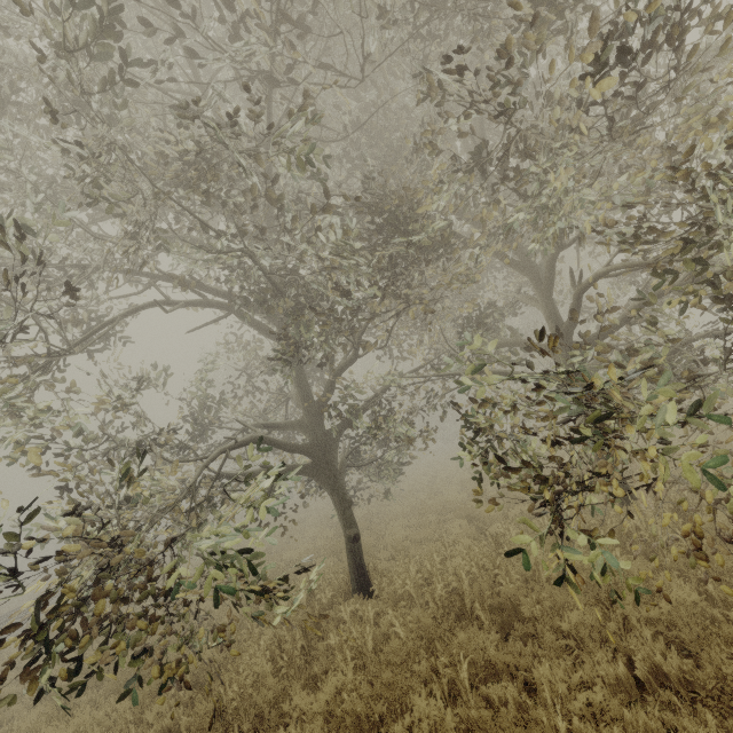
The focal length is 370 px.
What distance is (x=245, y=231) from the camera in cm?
584

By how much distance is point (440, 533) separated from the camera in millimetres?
10203

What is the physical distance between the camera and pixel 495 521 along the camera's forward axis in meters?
9.87

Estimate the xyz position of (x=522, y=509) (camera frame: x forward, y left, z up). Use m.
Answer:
(9.37, -4.00, -3.64)

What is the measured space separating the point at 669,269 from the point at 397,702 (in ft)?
18.7

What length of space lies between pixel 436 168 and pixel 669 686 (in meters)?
6.46

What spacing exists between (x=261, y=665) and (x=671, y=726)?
5.24 metres

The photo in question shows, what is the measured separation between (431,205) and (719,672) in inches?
230

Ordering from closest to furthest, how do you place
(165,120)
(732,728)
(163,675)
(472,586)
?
(732,728)
(163,675)
(472,586)
(165,120)

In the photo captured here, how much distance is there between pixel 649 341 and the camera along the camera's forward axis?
4773mm

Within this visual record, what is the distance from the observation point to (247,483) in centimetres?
450

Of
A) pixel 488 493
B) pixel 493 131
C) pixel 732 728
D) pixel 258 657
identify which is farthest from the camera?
pixel 488 493

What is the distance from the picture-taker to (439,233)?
671cm

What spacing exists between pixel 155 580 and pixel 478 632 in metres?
4.02

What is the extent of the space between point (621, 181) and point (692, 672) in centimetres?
546

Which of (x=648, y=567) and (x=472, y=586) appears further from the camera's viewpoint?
(x=472, y=586)

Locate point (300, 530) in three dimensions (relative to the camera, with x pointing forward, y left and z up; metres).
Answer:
(17.75, 3.19, -7.96)

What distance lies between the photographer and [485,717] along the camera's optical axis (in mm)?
3615

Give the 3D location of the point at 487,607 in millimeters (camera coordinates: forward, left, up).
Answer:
(5410, -1784, -3559)

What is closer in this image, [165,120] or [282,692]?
[282,692]

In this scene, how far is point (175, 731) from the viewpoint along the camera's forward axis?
5.70m

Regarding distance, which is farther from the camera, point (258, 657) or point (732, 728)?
point (258, 657)

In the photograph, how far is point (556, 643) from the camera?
463 cm
